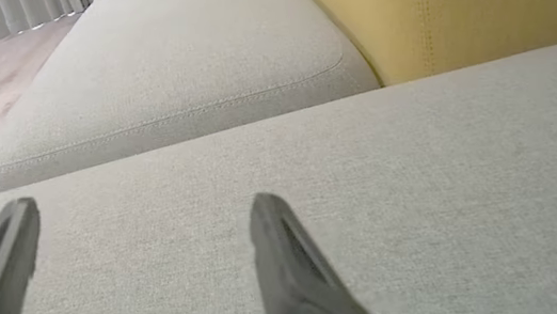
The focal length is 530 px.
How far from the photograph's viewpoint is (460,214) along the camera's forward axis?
30.8 centimetres

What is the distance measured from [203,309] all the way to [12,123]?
1.917ft

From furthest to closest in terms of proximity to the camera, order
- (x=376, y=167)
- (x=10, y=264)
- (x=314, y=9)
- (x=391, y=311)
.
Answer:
(x=314, y=9) > (x=376, y=167) > (x=391, y=311) > (x=10, y=264)

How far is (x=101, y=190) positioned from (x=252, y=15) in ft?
1.653

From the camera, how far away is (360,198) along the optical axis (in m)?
0.334

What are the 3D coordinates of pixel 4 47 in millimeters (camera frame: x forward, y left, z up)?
(3261, 1823, 757)

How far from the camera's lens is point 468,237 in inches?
11.53

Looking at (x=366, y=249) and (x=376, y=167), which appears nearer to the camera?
(x=366, y=249)

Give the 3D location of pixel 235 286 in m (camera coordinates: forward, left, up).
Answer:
(0.287, 0.023, -0.070)

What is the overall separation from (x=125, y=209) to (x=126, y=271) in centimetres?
7.7

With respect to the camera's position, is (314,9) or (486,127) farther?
(314,9)

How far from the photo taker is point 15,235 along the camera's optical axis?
0.285 ft

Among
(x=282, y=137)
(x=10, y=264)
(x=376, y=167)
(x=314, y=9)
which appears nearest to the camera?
(x=10, y=264)

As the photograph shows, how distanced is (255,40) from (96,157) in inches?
10.70

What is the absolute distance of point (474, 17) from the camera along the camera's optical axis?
585mm

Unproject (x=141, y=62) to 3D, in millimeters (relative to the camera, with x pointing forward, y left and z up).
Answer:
(756, 198, 140)

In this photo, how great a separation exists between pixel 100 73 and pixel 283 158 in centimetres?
47.2

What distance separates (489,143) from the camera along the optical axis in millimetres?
364

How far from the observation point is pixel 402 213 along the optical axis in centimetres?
31.7

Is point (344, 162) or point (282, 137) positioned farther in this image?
point (282, 137)

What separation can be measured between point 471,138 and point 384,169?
0.193ft

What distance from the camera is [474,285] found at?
0.871ft

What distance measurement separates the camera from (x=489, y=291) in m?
0.261
